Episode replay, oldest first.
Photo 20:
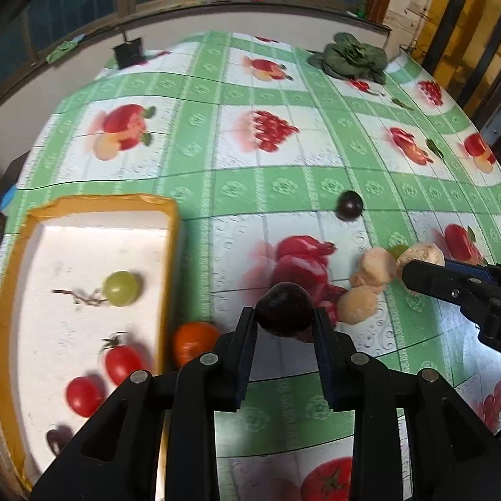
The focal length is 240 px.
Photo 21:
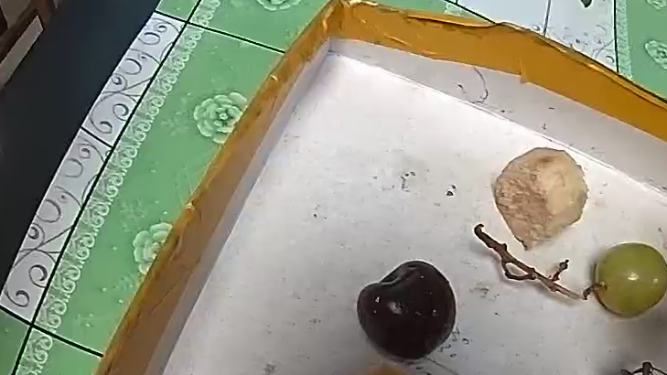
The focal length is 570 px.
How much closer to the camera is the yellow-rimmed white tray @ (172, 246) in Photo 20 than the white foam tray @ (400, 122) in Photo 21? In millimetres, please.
74 millimeters.
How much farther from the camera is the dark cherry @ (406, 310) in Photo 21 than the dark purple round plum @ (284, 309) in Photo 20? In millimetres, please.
48 millimeters.
